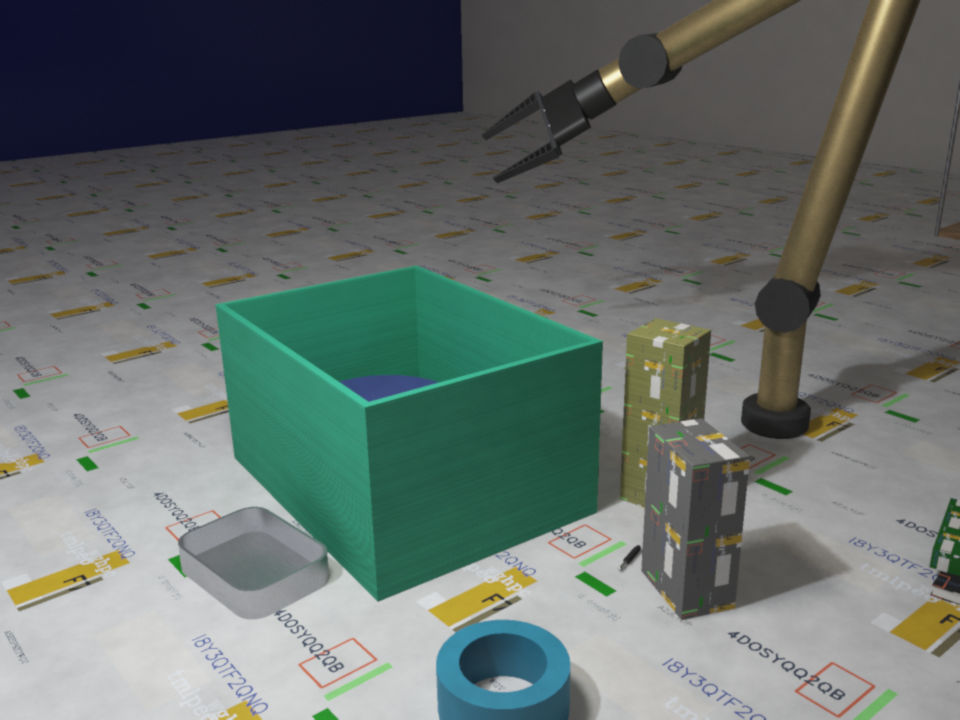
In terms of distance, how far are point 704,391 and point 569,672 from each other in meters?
0.43

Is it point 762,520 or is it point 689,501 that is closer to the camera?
point 689,501

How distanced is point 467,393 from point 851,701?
0.45m

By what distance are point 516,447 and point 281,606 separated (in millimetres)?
294

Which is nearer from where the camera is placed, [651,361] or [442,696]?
[442,696]

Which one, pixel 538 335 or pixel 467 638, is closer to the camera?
pixel 467 638

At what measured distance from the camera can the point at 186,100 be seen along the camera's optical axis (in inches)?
161.59

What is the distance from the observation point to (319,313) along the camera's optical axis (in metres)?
1.27

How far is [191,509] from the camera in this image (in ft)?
3.74

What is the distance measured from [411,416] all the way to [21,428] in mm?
757

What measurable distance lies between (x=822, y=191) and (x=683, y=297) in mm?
738

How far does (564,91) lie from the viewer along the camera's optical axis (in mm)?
1376

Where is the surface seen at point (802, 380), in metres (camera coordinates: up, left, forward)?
(-0.033, -0.516, 1.490)

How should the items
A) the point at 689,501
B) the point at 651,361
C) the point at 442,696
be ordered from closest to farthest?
the point at 442,696
the point at 689,501
the point at 651,361

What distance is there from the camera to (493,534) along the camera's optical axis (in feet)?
3.37

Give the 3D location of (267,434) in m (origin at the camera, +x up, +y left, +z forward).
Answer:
(-0.091, 0.258, 1.131)

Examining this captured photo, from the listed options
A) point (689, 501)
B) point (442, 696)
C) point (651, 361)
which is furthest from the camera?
point (651, 361)

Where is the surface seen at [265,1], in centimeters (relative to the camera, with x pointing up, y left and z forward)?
(162.1, 97.0, 421.0)

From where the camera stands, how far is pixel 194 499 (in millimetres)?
1164

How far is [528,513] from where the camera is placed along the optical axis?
41.35 inches

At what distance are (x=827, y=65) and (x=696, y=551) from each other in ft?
9.84

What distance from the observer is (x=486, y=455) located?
0.99 metres

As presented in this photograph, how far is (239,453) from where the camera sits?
4.078ft
